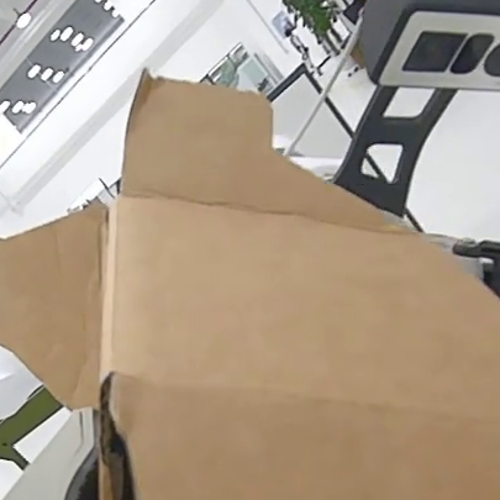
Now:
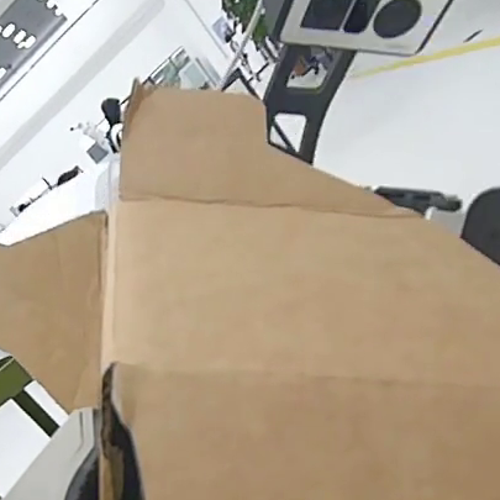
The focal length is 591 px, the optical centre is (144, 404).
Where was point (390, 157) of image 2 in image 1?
[459, 150]
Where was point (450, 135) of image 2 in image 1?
out of view
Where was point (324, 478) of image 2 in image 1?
moved
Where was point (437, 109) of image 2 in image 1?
out of view
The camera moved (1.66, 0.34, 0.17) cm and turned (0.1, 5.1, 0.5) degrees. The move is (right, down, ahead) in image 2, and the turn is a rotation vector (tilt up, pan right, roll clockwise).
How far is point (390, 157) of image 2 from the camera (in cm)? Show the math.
Match in image 1: (459, 150)
Lens distortion: too large to triangulate
Depth by eye: about 220.8 cm
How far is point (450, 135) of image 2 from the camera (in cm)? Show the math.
Match in image 1: out of view, so can't triangulate
Depth by eye: about 196.4 cm
